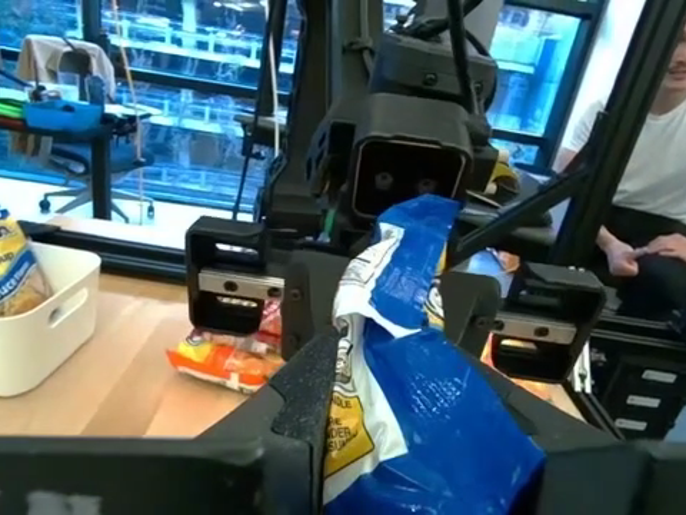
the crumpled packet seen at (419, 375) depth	8 cm
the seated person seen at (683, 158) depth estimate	145 cm
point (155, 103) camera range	298 cm
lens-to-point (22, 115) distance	162 cm
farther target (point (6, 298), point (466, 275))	point (6, 298)
